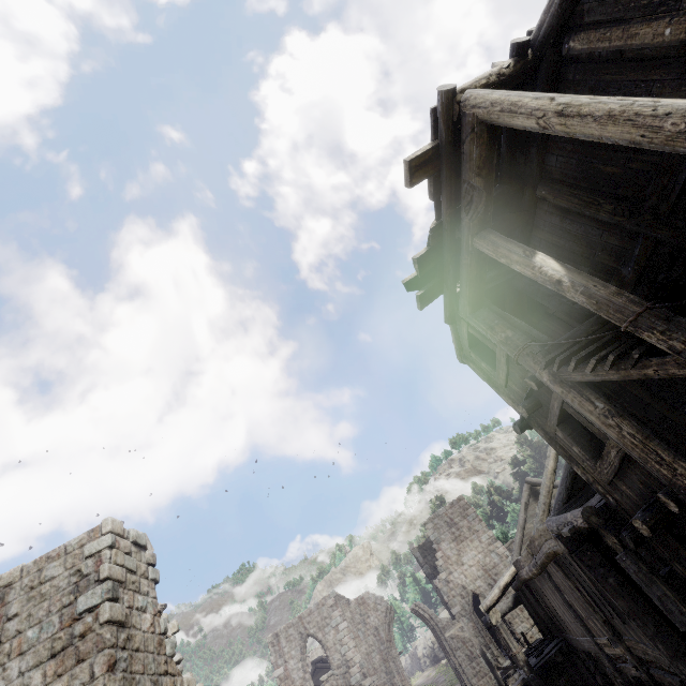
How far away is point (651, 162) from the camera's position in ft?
17.8

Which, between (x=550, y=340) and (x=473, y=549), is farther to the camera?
(x=473, y=549)

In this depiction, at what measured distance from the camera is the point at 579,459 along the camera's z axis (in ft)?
24.6

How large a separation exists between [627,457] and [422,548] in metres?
31.9

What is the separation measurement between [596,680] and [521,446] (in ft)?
171

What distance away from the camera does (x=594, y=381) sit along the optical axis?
582 centimetres

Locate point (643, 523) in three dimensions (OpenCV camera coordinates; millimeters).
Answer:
(5205, 3126, 5938)

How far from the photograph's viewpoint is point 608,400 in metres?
6.07

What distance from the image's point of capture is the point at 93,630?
7.24 meters

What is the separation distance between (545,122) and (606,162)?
2.70m

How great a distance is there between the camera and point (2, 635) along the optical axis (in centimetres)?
749

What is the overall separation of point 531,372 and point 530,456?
62.1m

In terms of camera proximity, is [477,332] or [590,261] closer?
[590,261]

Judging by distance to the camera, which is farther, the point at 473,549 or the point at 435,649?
the point at 435,649

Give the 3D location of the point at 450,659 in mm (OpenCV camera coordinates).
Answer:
(7331, 21556, 23344)

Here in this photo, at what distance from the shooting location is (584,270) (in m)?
7.49

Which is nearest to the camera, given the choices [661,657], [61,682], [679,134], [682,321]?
[679,134]

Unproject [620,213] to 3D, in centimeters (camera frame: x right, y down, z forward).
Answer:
(493, -230, 610)

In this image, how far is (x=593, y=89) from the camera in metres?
5.65

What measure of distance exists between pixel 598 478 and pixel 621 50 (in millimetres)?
7548

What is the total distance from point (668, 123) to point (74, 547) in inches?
523

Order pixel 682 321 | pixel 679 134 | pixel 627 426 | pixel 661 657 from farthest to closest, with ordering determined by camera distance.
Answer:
1. pixel 661 657
2. pixel 627 426
3. pixel 682 321
4. pixel 679 134

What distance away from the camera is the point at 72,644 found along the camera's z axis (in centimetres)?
713
